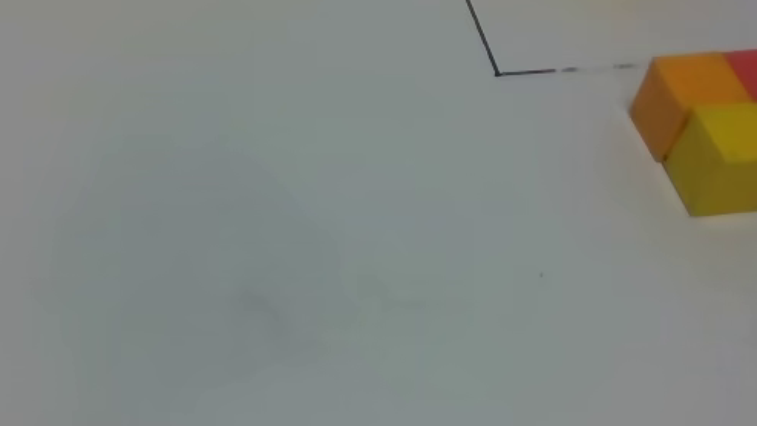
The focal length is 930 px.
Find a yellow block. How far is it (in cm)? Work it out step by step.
Position in the image: (731, 158)
Endpoints: (726, 104), (734, 211)
Size in pixels = sqrt((734 - 726)^2 + (211 - 104)^2) = 107 px
Physical size: about 5.4 cm
Depth = focal length * physical size / size in pixels = 930 * 5.4 / 107 = 46.9 cm
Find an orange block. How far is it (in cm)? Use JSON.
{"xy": [679, 83], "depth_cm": 48.8}
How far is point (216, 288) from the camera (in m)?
0.44
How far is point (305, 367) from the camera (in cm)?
41.8
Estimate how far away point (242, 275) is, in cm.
44.8
